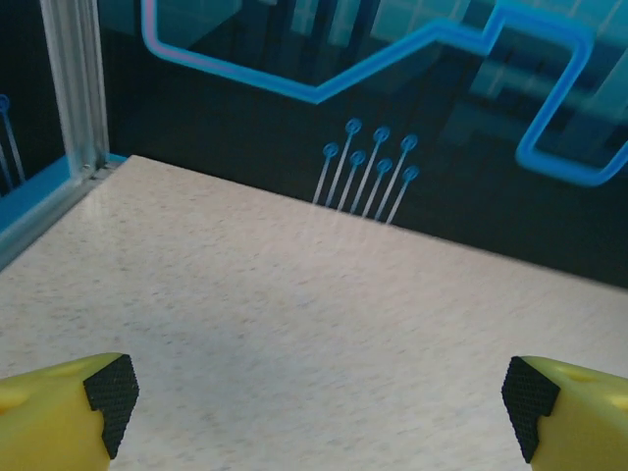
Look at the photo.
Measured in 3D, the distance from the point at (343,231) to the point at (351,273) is 80 millimeters.
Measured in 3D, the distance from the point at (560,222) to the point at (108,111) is 637 millimeters.
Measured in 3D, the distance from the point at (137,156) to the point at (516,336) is 543 millimeters.
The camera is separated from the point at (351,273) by 458 millimeters.
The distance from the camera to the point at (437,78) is 438 millimeters.
